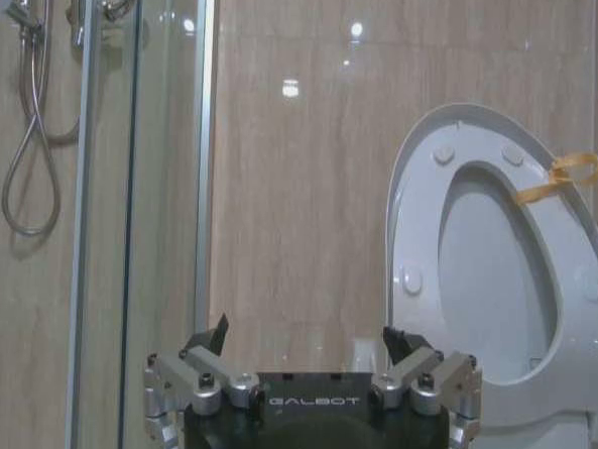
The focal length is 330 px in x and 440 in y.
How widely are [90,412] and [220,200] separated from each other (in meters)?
0.504

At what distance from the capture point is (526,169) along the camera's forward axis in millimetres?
627

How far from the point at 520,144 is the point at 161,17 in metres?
0.728

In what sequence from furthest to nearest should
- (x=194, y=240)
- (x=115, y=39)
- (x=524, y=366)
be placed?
(x=194, y=240), (x=524, y=366), (x=115, y=39)

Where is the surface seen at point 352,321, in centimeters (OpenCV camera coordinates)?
(13.7, 19.0, 85.4)

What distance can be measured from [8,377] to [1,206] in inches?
13.56

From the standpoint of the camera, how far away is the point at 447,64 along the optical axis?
3.098ft

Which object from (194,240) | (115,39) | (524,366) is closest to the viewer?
(115,39)

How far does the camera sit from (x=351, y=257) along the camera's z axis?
2.862 feet

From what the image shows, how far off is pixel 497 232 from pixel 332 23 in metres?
0.608

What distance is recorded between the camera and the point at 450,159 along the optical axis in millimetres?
637

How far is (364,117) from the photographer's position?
918mm

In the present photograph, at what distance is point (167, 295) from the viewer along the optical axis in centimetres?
71.8

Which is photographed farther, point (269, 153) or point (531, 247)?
point (269, 153)

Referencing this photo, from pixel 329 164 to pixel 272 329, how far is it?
36.2cm

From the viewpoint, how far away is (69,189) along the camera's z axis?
2.913 ft

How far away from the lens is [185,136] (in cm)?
79.8

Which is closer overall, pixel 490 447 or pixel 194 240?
pixel 490 447

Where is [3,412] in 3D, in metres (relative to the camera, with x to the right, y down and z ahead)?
(-0.759, 0.361, 0.814)

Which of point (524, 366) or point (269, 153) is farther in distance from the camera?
point (269, 153)

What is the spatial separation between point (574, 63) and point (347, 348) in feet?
2.951

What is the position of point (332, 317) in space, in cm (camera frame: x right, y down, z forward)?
(8.4, 18.1, 85.1)

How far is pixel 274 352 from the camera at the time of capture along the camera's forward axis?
83.0 centimetres
